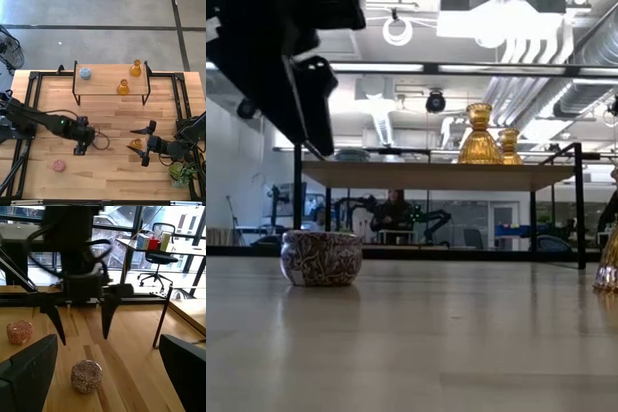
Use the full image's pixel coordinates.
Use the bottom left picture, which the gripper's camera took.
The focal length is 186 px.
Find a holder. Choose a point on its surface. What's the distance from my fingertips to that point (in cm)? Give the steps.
Where the fingertips would meet: pixel (112, 340), depth ~ 10.9 cm
Holder: pixel (86, 375), depth ~ 35.6 cm
Ahead = object depth - fingertip depth = 35.6 - 10.9 = 24.7 cm
Right of the fingertips ~ -2.6 cm
Down from the fingertips ~ 11.0 cm
Total distance = sqrt(ahead**2 + right**2 + down**2) = sqrt(24.7**2 + (-2.6)**2 + 11.0**2) = 27.2 cm
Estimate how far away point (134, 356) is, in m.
0.479
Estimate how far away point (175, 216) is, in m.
3.689
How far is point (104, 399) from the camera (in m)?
0.361
